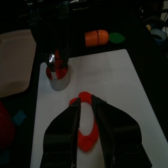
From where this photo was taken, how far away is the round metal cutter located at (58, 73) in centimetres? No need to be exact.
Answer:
About 22 cm
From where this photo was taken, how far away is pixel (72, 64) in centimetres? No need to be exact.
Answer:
About 28 cm
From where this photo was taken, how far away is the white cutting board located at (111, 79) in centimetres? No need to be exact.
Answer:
About 25 cm
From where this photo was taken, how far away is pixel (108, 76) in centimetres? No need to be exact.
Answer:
About 26 cm
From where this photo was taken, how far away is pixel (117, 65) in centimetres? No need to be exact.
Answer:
About 27 cm
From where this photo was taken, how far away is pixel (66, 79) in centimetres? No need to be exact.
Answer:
About 24 cm
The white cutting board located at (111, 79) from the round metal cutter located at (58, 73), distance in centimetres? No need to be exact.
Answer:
About 13 cm
